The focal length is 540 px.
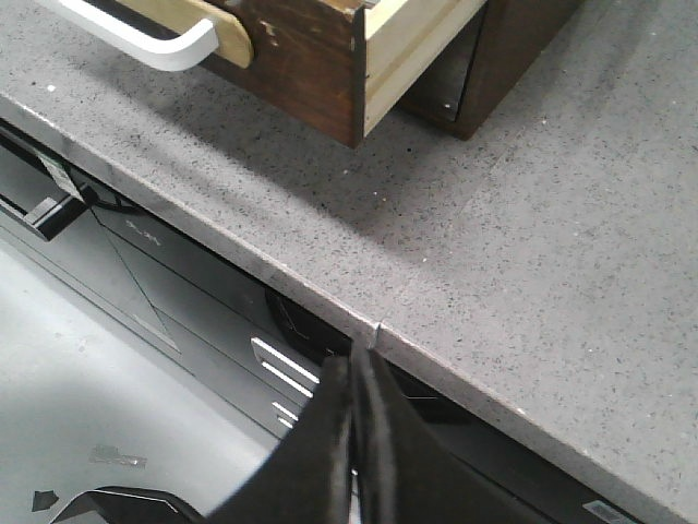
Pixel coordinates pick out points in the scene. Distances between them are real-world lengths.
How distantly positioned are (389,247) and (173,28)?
18.5cm

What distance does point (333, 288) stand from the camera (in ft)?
1.15

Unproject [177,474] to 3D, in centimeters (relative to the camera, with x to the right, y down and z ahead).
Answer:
(-36.5, 48.7, 117.4)

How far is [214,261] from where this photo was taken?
1.465 feet

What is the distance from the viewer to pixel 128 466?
3.865ft

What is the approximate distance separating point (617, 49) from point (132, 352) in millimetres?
1206

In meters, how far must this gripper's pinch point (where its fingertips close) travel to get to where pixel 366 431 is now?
0.03

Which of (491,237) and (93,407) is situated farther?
(93,407)

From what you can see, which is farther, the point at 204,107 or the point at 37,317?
the point at 37,317

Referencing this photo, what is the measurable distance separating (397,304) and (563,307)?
106 millimetres

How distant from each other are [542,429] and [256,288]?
0.24 metres

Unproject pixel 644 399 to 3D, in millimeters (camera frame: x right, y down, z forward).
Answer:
(173, 87, 314)

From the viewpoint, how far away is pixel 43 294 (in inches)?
54.88

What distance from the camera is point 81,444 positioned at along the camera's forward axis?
1197mm

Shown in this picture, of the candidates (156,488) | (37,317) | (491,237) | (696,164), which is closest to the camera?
(491,237)

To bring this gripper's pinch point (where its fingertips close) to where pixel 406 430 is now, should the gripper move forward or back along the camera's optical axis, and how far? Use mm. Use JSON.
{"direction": "back", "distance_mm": 34}

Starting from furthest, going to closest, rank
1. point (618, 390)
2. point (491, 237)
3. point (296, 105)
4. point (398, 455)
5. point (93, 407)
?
point (93, 407), point (491, 237), point (618, 390), point (296, 105), point (398, 455)

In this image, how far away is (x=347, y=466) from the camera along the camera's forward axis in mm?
77

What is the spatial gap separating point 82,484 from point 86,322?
384 millimetres

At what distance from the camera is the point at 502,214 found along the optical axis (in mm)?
383

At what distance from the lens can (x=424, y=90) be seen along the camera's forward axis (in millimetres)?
403

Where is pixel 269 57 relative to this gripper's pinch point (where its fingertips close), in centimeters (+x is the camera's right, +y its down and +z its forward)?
(-3.9, -12.4, 14.3)

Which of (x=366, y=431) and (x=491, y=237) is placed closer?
(x=366, y=431)

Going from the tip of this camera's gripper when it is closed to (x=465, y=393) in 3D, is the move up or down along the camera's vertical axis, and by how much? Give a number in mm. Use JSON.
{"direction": "down", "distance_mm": 57}

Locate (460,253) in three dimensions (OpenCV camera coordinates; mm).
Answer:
(78, 3, 365)

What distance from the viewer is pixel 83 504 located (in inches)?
38.11

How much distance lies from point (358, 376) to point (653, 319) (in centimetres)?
30.9
